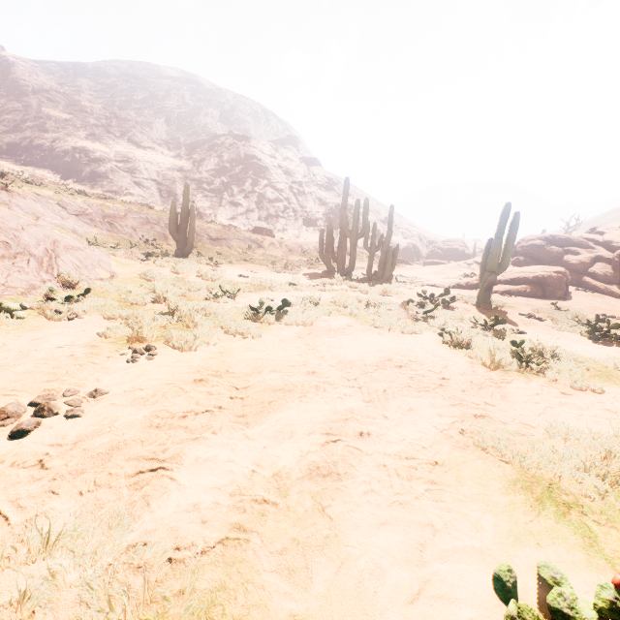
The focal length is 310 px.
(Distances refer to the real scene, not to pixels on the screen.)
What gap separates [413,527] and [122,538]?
5.39 ft

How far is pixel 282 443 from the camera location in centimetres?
262

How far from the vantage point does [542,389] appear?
164 inches

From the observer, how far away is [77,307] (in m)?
5.84

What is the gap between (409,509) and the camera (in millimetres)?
2041

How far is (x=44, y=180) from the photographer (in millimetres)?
31938

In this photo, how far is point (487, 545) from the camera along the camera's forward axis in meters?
1.81

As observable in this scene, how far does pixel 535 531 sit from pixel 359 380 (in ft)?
7.43

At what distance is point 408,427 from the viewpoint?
3.02 metres

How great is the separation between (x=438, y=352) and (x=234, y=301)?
5.29 m

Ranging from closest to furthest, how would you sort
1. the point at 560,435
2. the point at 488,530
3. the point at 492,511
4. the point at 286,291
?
the point at 488,530, the point at 492,511, the point at 560,435, the point at 286,291

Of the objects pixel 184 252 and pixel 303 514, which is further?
pixel 184 252

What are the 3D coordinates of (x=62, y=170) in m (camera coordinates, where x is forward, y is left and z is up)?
(42.50, 33.93, 19.06)

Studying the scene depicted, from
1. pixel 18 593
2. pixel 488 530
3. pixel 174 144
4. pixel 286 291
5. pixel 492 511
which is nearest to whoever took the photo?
pixel 18 593

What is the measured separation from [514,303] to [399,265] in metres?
15.7

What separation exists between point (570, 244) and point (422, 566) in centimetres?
2486

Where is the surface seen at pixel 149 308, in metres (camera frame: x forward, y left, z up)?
(6.88, 3.56, 0.03)

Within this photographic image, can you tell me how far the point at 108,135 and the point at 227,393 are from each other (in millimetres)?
69338

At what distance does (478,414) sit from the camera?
3342 mm

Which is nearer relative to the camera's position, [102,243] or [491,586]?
[491,586]

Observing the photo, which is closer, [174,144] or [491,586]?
[491,586]

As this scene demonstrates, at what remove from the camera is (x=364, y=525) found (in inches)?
73.9

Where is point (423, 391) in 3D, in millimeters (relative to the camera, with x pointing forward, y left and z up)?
(3842, -1411, -1014)
